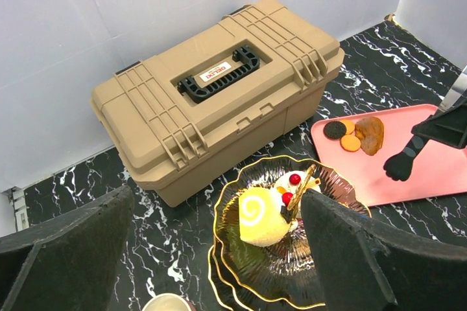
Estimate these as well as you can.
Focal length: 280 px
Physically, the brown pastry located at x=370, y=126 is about 90 millimetres in length.
